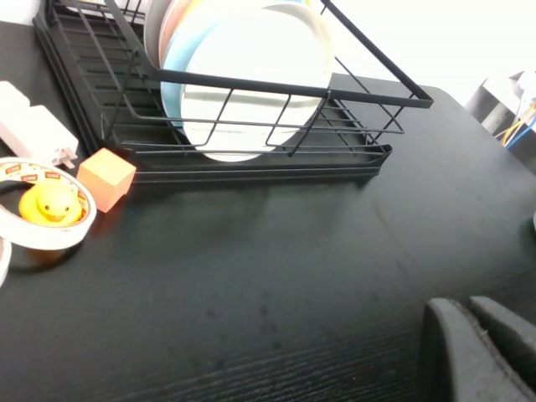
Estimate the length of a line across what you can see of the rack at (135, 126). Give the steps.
Actual size ≈ 46.3 cm
Edge pixels: (64, 92), (425, 92)
Size in the image = 425 - 64 = 361 px
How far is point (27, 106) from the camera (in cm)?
49.7
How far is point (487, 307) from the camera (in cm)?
10.5
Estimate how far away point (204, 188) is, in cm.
56.7
